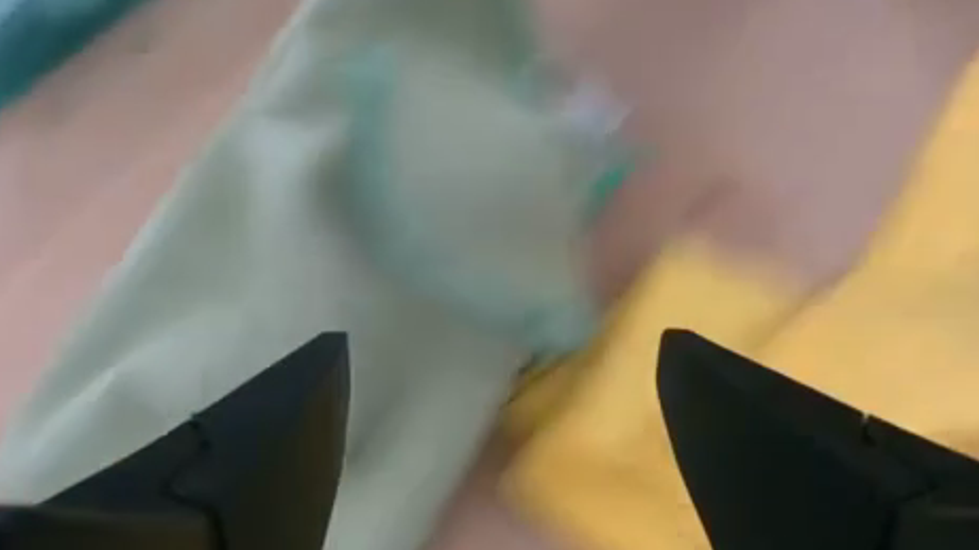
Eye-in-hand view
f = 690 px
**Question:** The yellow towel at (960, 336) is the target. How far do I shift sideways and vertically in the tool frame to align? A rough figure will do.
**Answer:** Go 0.14 m right and 0.04 m down.

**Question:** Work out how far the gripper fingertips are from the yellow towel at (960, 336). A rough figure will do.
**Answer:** The gap is 0.16 m.

